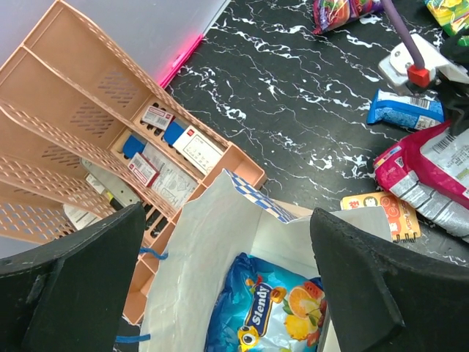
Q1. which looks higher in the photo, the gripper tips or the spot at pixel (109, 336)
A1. the gripper tips

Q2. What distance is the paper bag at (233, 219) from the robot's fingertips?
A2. approximately 26.2 centimeters

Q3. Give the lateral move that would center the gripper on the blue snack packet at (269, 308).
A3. right by 6.1 centimeters

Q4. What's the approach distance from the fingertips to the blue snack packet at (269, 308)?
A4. approximately 4.4 centimeters

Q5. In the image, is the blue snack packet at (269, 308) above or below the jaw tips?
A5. below

